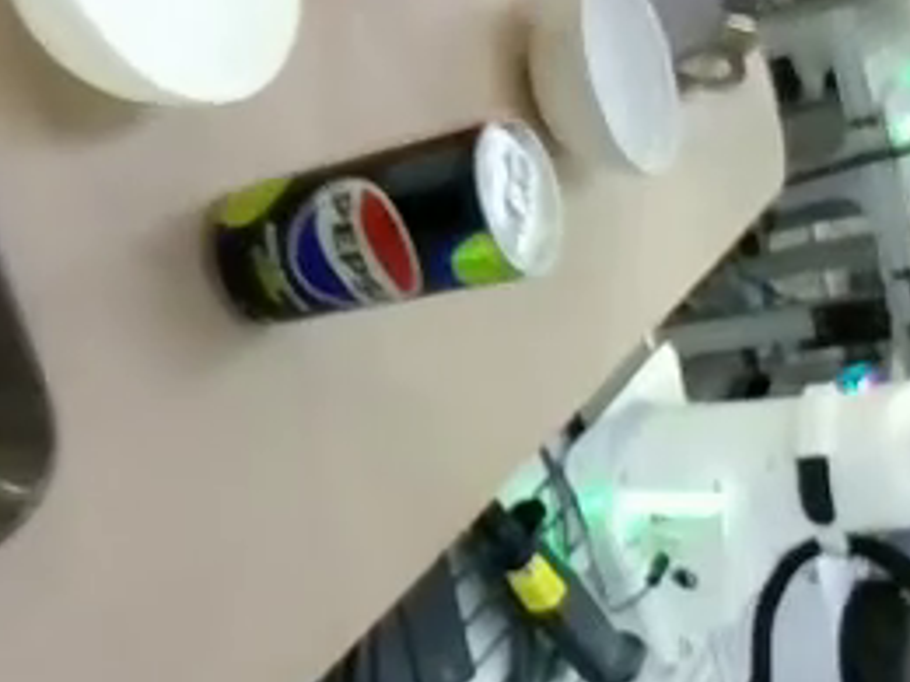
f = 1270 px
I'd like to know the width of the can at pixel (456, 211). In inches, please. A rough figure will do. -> I'd say 2 in.
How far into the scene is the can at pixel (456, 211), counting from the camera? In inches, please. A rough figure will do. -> 15 in from the camera.
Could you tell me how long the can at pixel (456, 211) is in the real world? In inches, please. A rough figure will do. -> Somewhere around 5 in.
